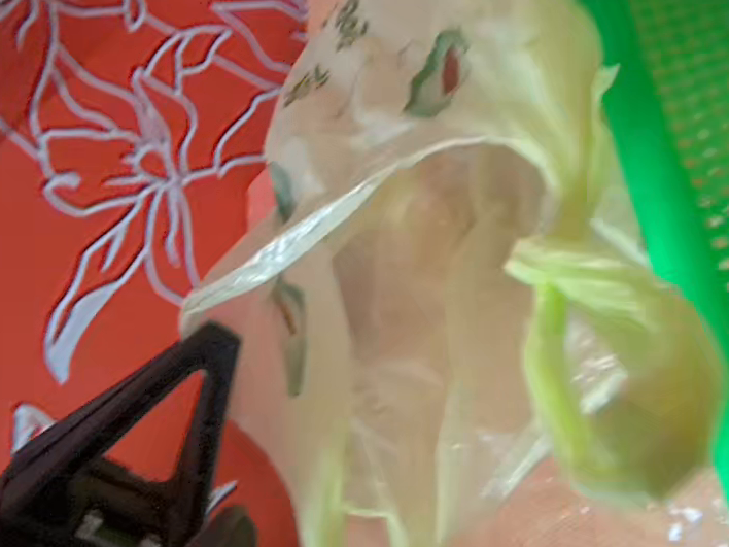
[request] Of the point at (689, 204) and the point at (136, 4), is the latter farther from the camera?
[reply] yes
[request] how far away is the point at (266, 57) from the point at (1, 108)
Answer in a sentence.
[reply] The actual distance between the point at (1, 108) and the point at (266, 57) is close to 0.280 m.
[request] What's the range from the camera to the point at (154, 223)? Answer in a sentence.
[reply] From where the picture was taken, the point at (154, 223) is about 0.830 m away.
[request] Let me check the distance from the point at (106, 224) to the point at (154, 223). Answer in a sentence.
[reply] Measured point to point, the point at (106, 224) and the point at (154, 223) are 0.047 m apart.
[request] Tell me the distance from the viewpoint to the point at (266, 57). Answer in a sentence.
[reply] In this image, the depth of the point at (266, 57) is roughly 0.889 m.
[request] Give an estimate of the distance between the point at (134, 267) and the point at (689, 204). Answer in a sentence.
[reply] The estimated distance from the point at (689, 204) to the point at (134, 267) is 0.687 m.
